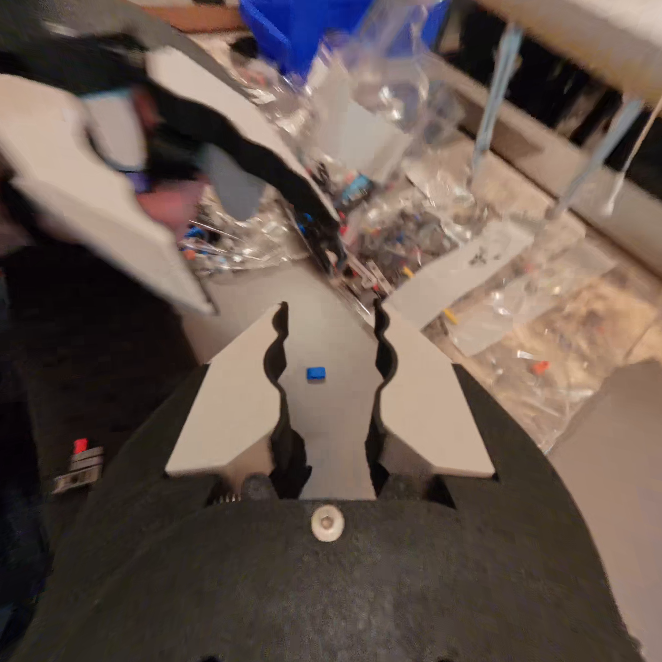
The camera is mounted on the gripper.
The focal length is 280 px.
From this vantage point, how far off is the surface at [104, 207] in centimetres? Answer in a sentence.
I'd estimate 8.4 centimetres.

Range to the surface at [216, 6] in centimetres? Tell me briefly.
Close to 50.0 centimetres.

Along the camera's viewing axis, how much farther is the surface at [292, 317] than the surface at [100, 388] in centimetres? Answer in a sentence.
It's 6.9 centimetres deeper.

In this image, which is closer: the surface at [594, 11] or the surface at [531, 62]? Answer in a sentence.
I'd say the surface at [594, 11].

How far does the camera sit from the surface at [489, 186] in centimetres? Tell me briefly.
Maybe 37.2 centimetres.

